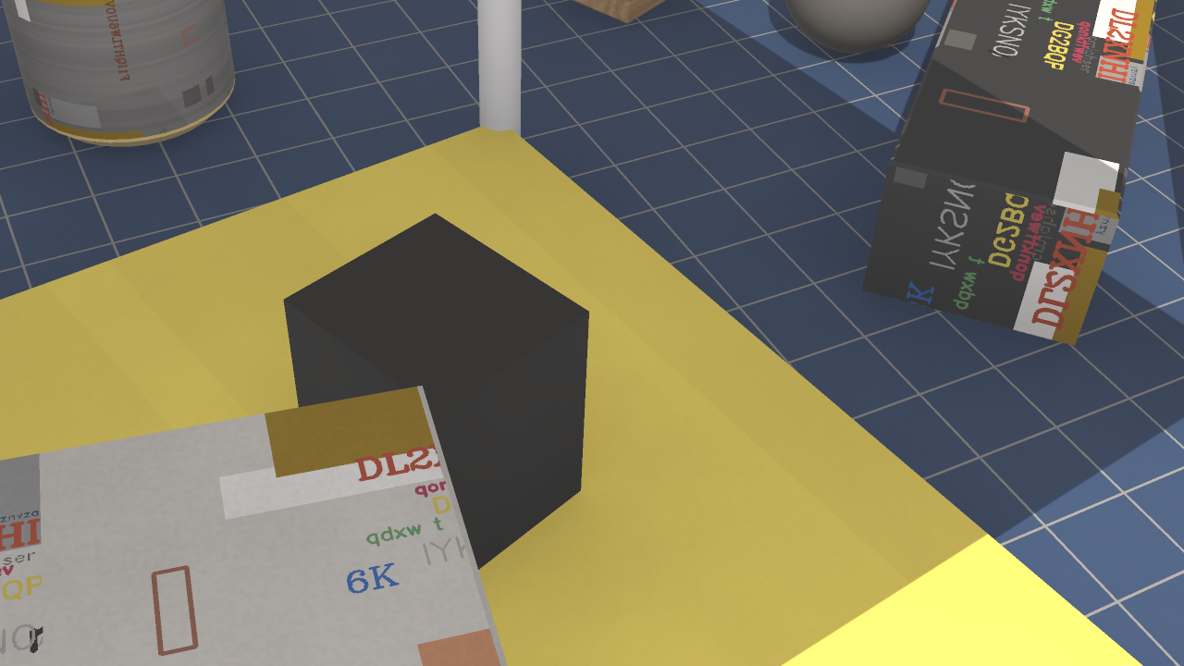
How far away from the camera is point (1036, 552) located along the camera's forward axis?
277 millimetres

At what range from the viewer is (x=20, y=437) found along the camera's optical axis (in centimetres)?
27.3

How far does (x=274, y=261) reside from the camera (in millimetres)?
315

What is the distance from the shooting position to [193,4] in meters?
0.351

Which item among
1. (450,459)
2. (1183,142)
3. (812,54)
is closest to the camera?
(450,459)

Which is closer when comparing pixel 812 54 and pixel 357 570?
pixel 357 570

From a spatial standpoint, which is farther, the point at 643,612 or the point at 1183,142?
the point at 1183,142

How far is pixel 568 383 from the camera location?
0.245 metres

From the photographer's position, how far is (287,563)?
15.5 centimetres

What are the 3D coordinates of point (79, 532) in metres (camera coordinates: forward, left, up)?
(0.157, 0.056, -0.022)

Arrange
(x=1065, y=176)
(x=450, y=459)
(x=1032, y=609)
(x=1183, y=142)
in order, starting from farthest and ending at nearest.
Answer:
(x=1183, y=142) → (x=1065, y=176) → (x=1032, y=609) → (x=450, y=459)

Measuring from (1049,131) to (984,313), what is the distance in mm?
43

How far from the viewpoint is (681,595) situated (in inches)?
9.87

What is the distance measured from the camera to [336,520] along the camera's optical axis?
0.523 ft

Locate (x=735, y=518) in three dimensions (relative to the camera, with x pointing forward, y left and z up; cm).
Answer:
(26.4, -2.7, -3.4)

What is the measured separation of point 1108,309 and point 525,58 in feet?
0.567

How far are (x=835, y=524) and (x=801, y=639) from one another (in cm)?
2.8

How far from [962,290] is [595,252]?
0.274 feet

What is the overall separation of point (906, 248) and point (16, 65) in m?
0.246

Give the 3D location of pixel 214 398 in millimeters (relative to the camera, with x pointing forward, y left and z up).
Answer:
(283, 75, -13)

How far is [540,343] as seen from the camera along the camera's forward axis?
23.2cm

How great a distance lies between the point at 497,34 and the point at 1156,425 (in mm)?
172
